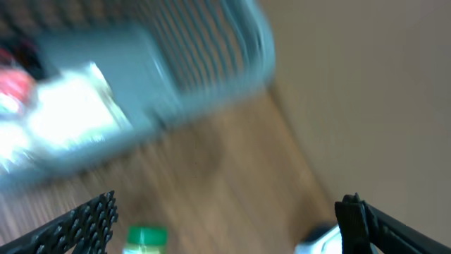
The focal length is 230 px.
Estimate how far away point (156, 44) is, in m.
0.46
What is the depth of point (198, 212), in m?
0.47
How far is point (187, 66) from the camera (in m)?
0.41
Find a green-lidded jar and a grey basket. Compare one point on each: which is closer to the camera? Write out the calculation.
Green-lidded jar: pixel (148, 238), depth: about 36.4 cm
Grey basket: pixel (180, 52), depth: about 40.9 cm
Compare the depths: 36.4 < 40.9
Closer to the camera: green-lidded jar
